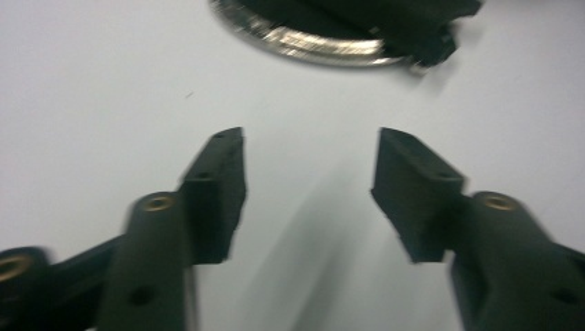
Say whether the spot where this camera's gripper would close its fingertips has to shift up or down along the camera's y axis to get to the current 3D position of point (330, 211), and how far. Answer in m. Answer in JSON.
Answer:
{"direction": "down", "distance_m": 0.025}

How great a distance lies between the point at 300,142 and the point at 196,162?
0.265 feet

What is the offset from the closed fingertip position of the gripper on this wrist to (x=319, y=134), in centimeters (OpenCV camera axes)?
(0.9, -1.2, 5.2)

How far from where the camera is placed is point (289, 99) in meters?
0.174

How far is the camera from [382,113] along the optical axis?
16.5 cm

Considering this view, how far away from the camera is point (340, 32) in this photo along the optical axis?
0.186 m

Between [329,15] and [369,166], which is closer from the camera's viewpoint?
[369,166]

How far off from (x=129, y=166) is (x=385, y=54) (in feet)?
0.516

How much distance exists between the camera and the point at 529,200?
0.134 metres

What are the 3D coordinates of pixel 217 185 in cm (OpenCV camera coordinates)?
(-1.9, 0.5, 7.4)

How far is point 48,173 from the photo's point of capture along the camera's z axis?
0.153 m

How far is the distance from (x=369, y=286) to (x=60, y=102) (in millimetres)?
202

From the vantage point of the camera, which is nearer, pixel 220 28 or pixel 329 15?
pixel 329 15

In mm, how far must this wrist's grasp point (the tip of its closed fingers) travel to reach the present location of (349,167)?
47

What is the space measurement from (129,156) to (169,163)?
23 mm

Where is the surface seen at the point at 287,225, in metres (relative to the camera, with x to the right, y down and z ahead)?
(-0.002, 0.026, 0.133)

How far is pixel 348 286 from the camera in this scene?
0.118 m

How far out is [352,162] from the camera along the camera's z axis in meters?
0.149

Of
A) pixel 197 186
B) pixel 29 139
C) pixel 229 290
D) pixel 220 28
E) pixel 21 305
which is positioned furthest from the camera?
pixel 220 28

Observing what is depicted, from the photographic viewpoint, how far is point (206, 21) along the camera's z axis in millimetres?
220

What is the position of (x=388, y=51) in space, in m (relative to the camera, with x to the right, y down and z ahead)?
(0.057, -0.068, 0.179)

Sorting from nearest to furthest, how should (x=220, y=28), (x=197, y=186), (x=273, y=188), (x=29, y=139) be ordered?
(x=197, y=186) < (x=273, y=188) < (x=29, y=139) < (x=220, y=28)

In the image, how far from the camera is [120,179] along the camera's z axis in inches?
5.87

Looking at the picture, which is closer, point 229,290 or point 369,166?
point 229,290

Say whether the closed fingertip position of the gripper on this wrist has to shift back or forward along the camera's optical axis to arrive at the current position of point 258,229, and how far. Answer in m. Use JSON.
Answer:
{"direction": "forward", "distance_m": 0.025}

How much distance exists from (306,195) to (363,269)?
4.1cm

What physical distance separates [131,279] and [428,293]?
0.107m
